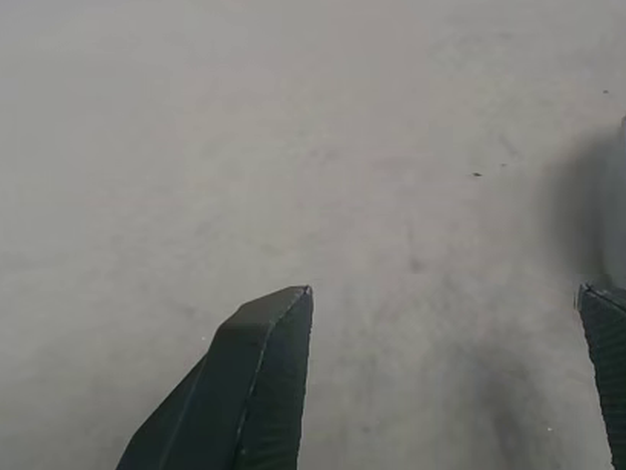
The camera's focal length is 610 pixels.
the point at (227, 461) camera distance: 6.2 centimeters
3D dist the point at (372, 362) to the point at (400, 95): 9.8 centimeters
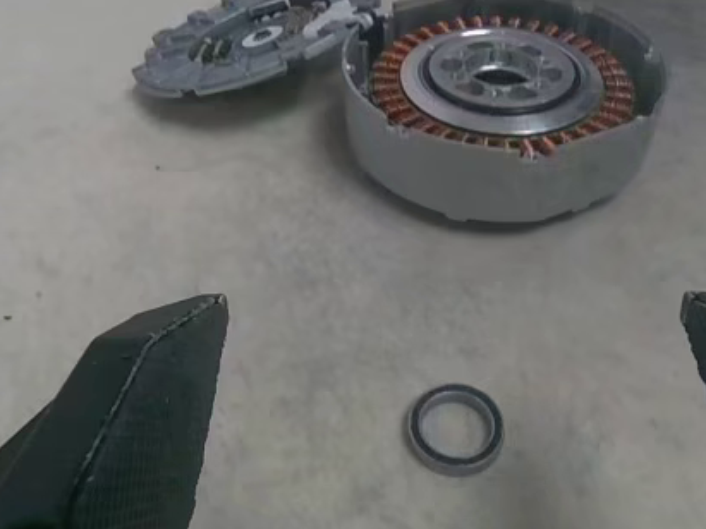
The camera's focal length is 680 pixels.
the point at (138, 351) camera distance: 7.5 centimeters
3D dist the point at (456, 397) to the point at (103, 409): 9.2 centimeters
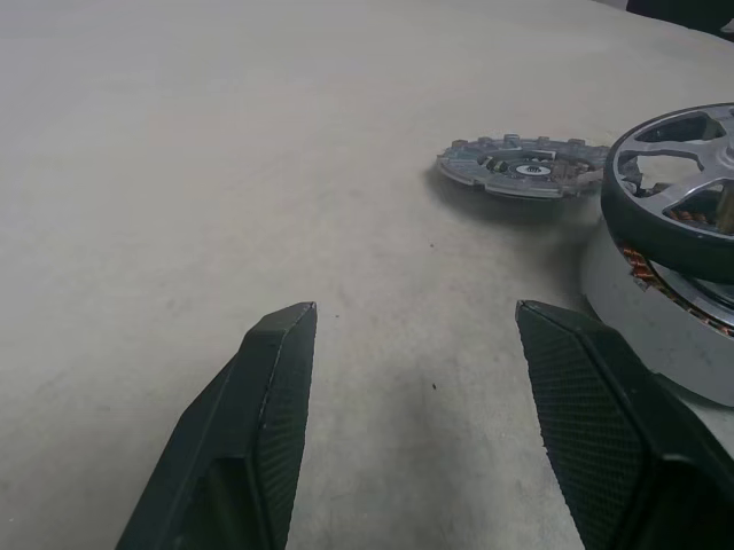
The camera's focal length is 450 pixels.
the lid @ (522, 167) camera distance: 20.9 centimeters
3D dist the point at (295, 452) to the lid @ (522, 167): 17.1 centimeters
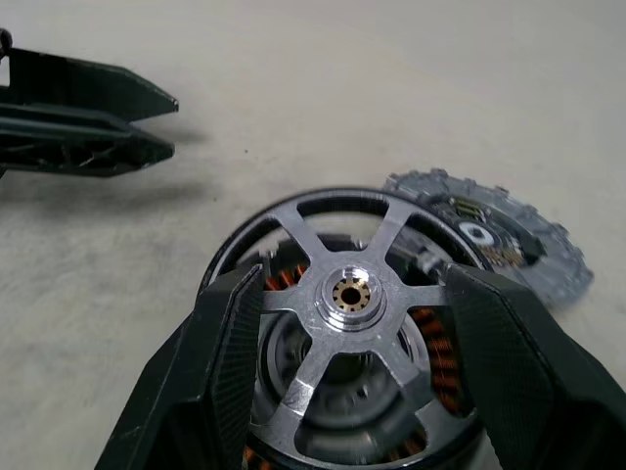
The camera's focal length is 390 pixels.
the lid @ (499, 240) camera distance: 16.0 centimeters
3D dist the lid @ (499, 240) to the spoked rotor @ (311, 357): 10.7 centimeters
